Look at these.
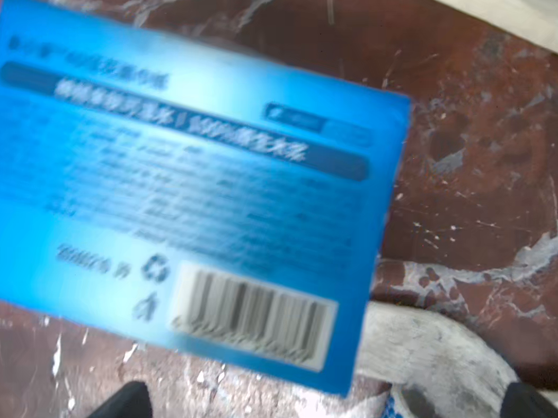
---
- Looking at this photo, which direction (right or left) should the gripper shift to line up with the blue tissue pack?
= left
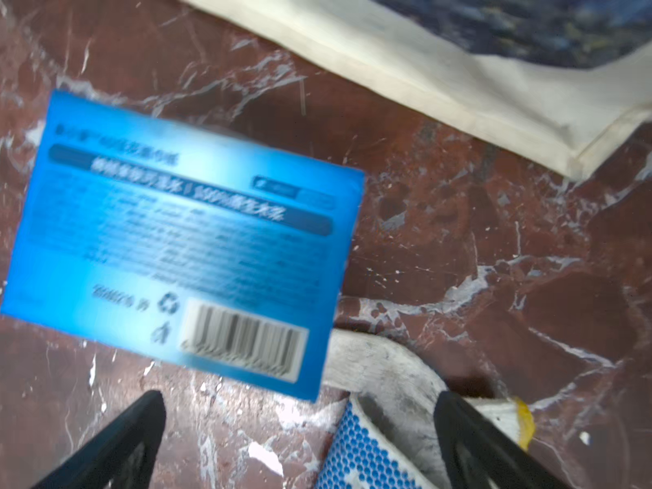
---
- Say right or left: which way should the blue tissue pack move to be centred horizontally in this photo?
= right
